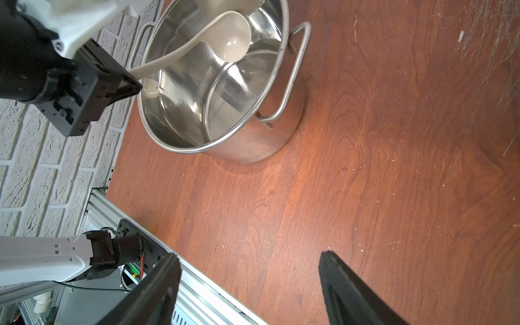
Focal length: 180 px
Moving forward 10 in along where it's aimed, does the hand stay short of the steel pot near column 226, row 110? yes
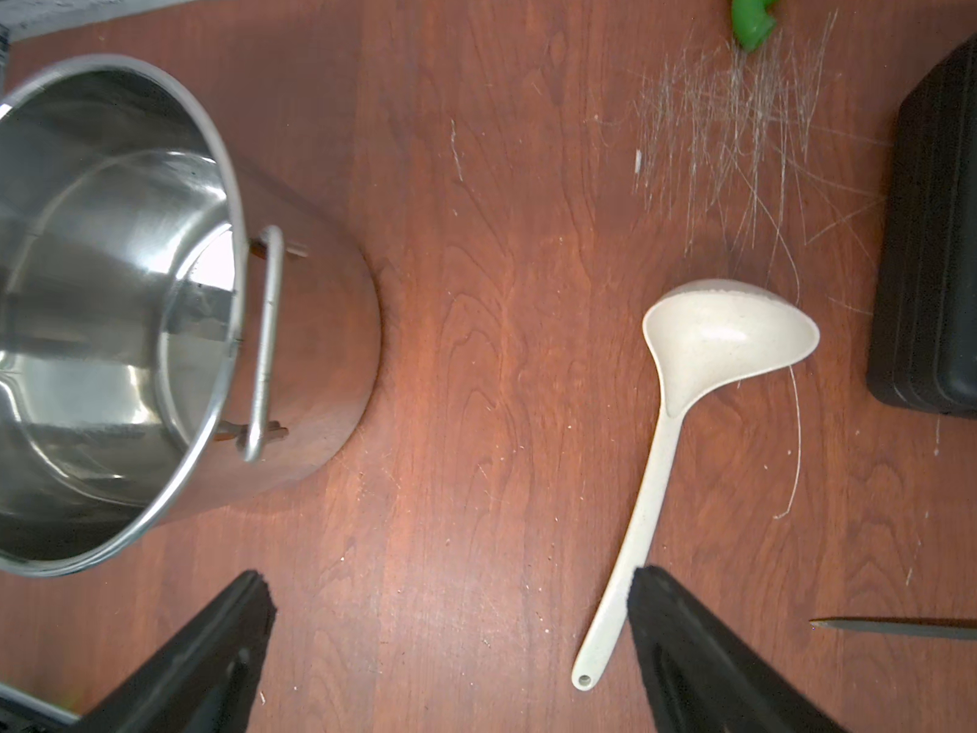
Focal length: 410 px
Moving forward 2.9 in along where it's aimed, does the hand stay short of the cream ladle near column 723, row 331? yes
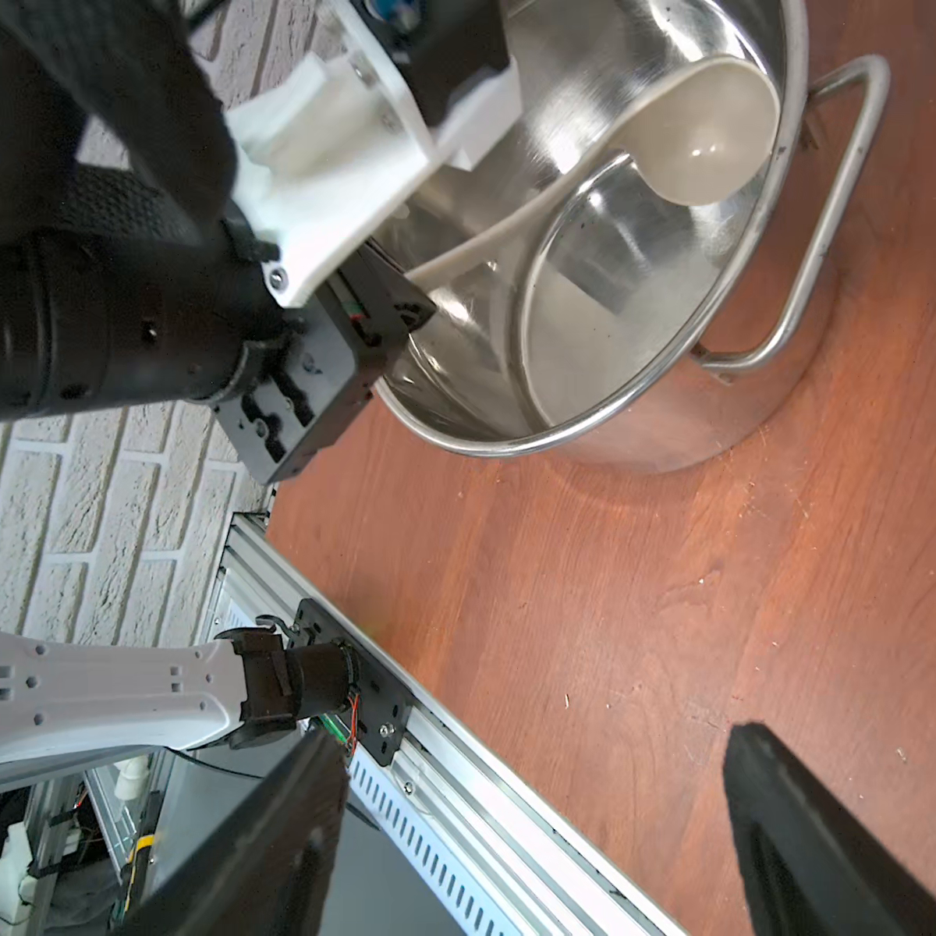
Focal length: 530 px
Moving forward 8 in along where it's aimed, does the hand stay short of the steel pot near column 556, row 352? yes
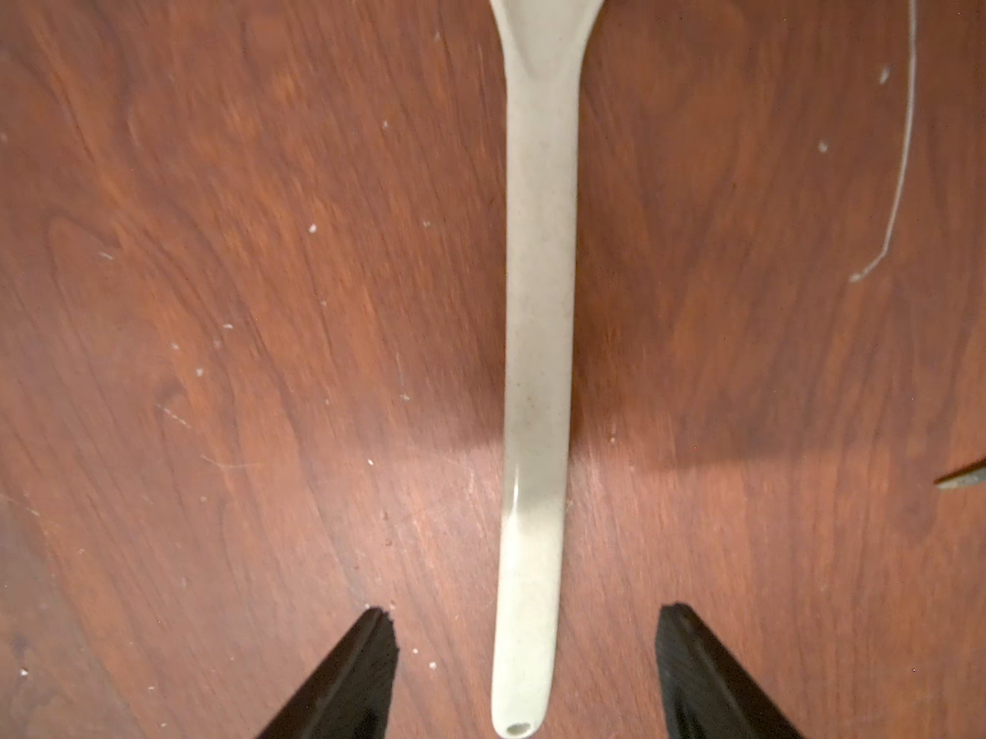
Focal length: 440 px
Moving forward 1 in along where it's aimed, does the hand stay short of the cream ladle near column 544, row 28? yes
